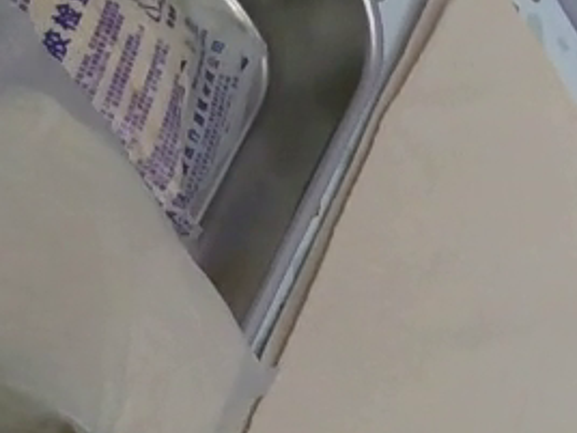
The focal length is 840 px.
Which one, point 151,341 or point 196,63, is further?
point 196,63

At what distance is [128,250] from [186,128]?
0.094 metres

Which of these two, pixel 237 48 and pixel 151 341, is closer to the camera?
pixel 151 341

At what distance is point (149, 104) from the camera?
23.8 centimetres

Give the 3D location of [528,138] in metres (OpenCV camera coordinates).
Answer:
(0.112, -0.035, 0.432)

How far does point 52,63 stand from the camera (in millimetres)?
197

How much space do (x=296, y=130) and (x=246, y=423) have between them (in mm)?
101

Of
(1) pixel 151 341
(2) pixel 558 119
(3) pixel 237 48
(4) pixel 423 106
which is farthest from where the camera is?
(2) pixel 558 119

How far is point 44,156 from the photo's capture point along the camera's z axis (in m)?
0.156

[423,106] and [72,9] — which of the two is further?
[423,106]

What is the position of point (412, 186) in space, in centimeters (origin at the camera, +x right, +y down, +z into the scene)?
(4.9, -1.1, 36.4)

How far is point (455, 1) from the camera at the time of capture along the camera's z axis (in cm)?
39.0

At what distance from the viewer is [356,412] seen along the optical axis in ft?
1.080

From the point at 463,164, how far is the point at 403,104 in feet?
0.154

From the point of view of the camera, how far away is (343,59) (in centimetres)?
29.2

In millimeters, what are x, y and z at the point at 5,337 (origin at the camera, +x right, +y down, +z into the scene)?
(-48, 20, 137)

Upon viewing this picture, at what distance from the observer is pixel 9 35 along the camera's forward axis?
0.191 m

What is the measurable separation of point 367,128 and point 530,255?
0.127 meters

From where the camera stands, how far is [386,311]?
34.6 cm

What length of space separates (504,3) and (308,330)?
19.6 centimetres

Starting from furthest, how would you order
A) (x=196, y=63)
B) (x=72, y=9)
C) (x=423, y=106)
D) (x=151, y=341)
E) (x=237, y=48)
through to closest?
(x=423, y=106) > (x=237, y=48) > (x=196, y=63) > (x=72, y=9) > (x=151, y=341)

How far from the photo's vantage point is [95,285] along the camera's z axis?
153 mm

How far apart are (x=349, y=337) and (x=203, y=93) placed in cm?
11.9
